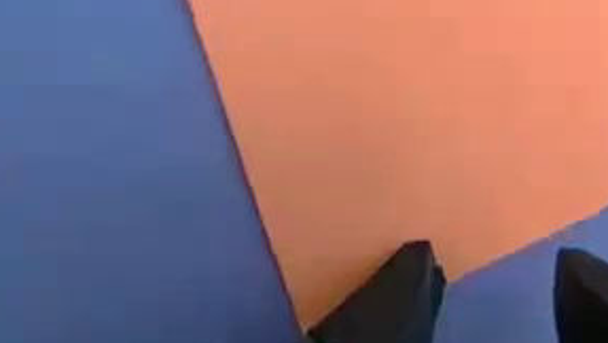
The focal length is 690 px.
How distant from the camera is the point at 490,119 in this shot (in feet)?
0.36

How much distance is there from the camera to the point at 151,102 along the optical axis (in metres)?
0.10

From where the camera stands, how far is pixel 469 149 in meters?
0.11

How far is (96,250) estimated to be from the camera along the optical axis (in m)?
0.10

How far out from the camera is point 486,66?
11.0 cm

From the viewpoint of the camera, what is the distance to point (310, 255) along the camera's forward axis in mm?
107

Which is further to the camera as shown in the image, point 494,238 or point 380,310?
point 494,238

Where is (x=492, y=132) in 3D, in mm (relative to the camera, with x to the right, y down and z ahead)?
(31, -7, 111)

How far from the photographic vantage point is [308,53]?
106mm

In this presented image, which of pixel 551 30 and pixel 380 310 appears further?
pixel 551 30

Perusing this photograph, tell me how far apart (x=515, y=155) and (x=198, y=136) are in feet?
0.17

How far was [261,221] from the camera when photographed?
0.350 ft

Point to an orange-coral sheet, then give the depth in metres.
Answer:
(558, 13), 0.111 metres

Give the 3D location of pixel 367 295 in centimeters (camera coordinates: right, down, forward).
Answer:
(0.8, 1.6, 8.6)

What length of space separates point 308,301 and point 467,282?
0.03 meters

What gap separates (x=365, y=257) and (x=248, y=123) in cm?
2.7

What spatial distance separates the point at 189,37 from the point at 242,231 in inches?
1.16
